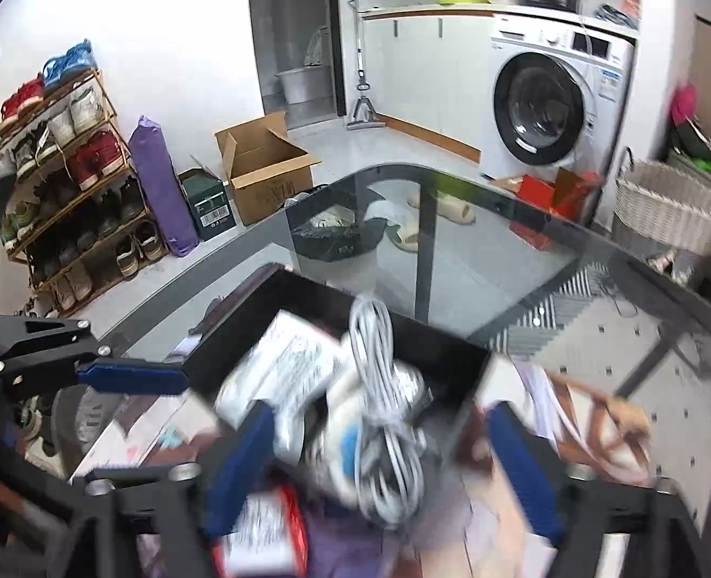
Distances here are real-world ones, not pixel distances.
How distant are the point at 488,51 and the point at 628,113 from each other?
2.270ft

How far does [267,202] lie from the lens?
1230 millimetres

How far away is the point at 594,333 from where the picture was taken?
0.958 ft

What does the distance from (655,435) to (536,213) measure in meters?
0.344

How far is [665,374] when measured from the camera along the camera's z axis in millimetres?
227

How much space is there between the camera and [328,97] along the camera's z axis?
2.063 m

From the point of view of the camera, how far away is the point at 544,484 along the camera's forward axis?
6.1 cm

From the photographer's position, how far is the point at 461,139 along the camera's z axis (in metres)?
1.553

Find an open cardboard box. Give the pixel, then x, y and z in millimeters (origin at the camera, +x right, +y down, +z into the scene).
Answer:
[265,169], at (-335, -443, 1131)

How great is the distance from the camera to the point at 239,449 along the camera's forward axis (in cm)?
8.3

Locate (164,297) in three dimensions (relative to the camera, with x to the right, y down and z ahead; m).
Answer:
(-0.243, 0.006, 0.369)

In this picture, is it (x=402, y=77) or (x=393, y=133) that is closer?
(x=402, y=77)

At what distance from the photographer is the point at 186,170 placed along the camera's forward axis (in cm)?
125.5

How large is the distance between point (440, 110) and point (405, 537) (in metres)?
1.871

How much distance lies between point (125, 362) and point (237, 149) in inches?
53.69

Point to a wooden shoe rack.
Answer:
(71, 185)

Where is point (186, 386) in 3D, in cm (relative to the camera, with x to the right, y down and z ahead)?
(-8.5, 4.6, 14.4)

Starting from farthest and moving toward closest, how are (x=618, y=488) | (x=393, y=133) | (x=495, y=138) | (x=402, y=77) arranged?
(x=393, y=133) > (x=402, y=77) > (x=495, y=138) > (x=618, y=488)
